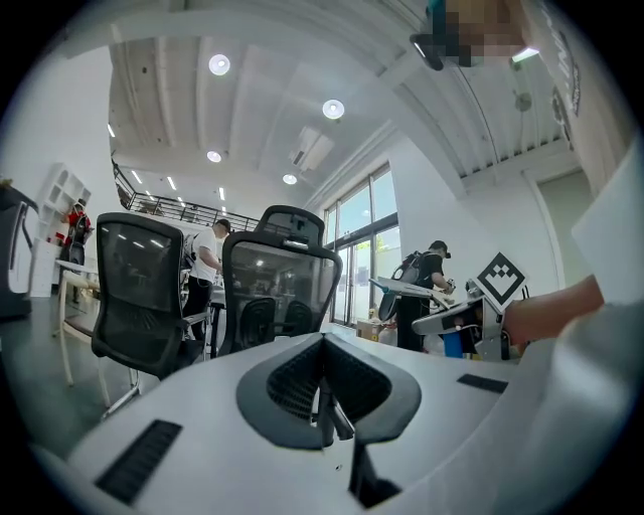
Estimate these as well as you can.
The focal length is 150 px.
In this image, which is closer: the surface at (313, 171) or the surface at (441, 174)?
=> The surface at (441, 174) is the nearer one.
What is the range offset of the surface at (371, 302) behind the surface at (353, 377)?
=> Depth difference is 3.31 m.
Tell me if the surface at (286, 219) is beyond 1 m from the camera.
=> No
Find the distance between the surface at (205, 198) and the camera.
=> 4.60 m from the camera.
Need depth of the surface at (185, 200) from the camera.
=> 4.29 m.
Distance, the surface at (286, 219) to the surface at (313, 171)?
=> approx 5.07 m
